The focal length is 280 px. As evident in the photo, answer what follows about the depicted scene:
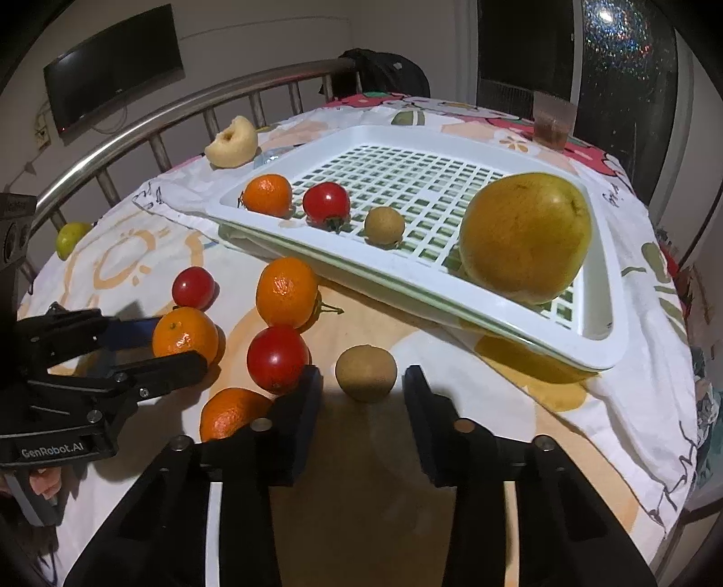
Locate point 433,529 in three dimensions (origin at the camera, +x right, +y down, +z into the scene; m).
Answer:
(0.031, 0.095, 0.084)

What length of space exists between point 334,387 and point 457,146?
0.965 ft

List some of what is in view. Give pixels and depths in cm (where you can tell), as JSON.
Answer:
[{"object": "white plastic slotted tray", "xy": [606, 280]}, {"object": "printed tablecloth", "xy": [565, 407], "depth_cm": 10.4}, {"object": "loose longan", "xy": [366, 373], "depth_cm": 11.5}, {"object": "small green lime", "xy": [71, 237]}, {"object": "cored pale apple", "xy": [232, 142], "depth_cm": 31.8}]

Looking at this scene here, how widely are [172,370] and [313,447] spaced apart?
7.7 cm

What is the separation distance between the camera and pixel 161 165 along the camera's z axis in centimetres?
45.0

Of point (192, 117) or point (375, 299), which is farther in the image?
point (192, 117)

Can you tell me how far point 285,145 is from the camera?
36.8 cm

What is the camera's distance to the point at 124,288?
0.196 metres

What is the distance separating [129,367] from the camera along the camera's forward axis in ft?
0.303

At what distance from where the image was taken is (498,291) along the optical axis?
12.5 cm

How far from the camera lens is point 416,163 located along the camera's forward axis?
273mm

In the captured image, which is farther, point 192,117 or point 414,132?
point 192,117

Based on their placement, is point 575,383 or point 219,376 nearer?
point 575,383

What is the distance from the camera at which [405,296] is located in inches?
5.30

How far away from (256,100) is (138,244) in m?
0.544

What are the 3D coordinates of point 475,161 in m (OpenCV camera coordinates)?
(0.134, -0.161, 0.272)

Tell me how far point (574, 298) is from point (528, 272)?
0.230 feet

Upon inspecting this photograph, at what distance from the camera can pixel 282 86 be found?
582 millimetres
